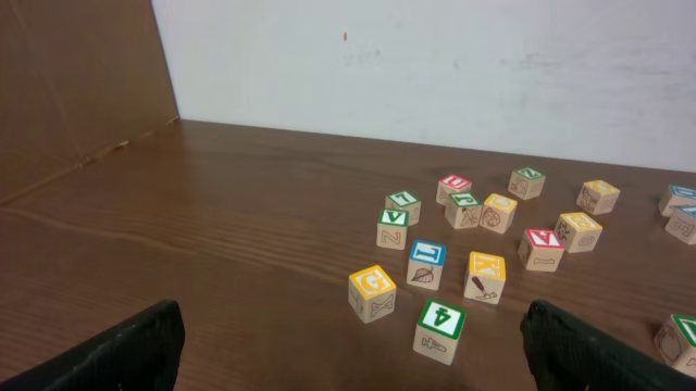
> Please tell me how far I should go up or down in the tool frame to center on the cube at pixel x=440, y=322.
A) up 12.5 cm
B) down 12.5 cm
B
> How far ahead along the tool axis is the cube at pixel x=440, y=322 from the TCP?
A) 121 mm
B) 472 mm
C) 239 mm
A
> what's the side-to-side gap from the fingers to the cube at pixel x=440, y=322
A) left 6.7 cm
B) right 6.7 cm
B
